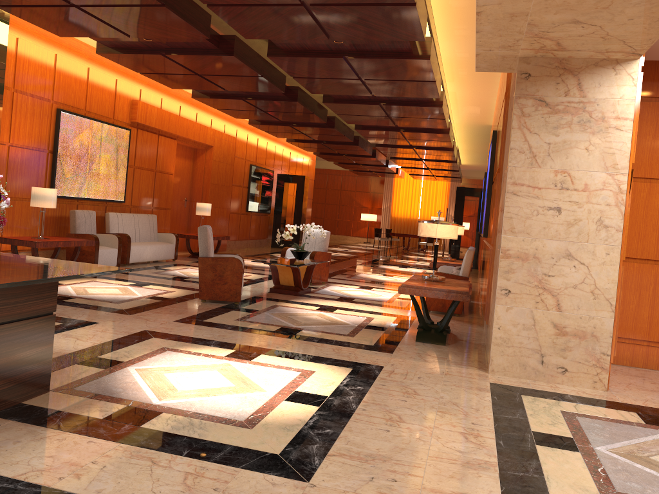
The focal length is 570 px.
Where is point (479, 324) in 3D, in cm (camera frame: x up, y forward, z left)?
(-131, 743, -196)

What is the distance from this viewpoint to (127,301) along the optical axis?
679 cm

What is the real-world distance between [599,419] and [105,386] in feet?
11.0

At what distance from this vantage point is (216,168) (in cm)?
1476

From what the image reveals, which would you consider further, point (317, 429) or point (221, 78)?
point (221, 78)

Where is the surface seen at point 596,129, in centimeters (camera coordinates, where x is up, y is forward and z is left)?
(78, 472, -221)

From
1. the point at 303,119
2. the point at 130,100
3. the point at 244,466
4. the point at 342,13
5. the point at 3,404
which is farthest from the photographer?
the point at 303,119

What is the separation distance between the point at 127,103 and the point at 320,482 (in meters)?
9.93

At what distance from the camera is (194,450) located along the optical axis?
286cm

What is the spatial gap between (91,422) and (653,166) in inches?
213

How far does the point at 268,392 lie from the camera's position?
3.89 m

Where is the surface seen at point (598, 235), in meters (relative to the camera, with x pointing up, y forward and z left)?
(-0.09, 4.71, -2.22)

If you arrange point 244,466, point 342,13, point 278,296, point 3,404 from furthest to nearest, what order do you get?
point 278,296 → point 342,13 → point 3,404 → point 244,466

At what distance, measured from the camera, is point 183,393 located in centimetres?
371

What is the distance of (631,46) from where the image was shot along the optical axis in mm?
4370

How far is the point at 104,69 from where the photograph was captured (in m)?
10.4

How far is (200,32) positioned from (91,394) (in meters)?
4.68

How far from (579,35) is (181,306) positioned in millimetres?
5045

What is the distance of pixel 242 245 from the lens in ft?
57.0

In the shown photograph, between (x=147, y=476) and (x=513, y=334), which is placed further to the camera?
(x=513, y=334)

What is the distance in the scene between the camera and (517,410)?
13.1ft

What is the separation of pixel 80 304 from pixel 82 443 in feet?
12.7

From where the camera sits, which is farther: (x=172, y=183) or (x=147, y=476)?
(x=172, y=183)
